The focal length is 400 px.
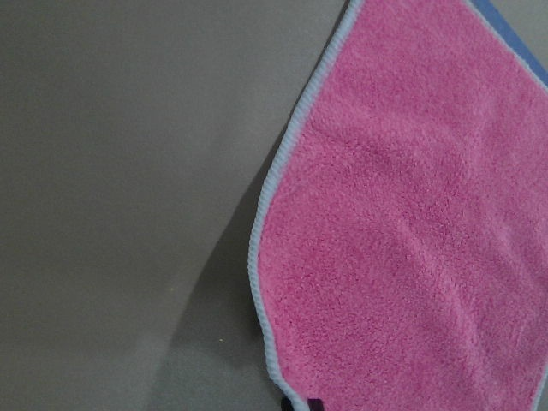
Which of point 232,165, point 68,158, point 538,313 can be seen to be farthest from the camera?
point 538,313

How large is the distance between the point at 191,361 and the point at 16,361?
0.066m

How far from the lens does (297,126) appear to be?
0.184 meters

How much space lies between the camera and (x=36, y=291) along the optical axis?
0.148 meters

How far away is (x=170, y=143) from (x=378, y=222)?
10.9 centimetres

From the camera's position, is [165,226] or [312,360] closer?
[165,226]

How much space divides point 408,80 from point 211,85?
0.347 feet

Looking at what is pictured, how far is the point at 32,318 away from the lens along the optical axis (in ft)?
0.485

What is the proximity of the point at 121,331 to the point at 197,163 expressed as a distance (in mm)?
75

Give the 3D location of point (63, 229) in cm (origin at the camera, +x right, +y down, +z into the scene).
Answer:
(-8.0, 0.8, 15.0)

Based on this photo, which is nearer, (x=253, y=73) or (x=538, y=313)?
(x=253, y=73)

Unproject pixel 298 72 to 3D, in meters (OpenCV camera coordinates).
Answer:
(0.011, -0.062, 0.184)

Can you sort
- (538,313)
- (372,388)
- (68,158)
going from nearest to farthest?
(68,158) → (372,388) → (538,313)

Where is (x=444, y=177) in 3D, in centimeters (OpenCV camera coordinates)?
(9.4, -1.6, 21.9)

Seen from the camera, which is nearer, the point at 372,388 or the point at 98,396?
the point at 98,396

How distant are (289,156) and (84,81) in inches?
3.50

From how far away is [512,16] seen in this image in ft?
0.783

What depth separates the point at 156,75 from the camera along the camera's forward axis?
0.160m

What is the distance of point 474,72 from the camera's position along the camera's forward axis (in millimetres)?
228

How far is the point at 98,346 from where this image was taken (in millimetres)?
157

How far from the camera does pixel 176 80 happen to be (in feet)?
0.536

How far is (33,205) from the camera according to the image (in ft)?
0.479

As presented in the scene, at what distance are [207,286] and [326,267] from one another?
0.058 meters
